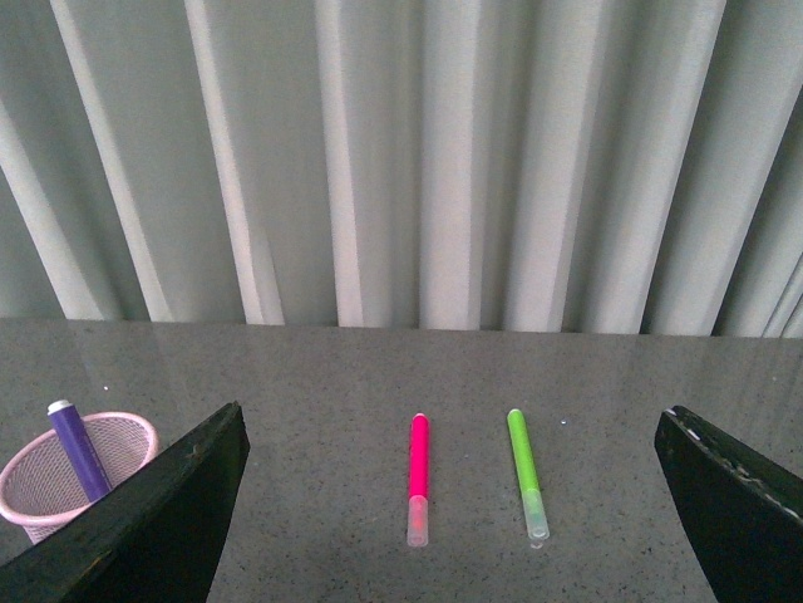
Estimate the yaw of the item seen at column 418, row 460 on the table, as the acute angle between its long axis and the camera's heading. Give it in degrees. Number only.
3
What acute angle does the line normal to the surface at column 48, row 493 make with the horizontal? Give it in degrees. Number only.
19
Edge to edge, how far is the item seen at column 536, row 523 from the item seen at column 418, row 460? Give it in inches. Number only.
2.9
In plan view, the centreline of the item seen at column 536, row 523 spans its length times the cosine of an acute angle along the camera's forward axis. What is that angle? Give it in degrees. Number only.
3
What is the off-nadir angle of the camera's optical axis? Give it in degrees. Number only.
62
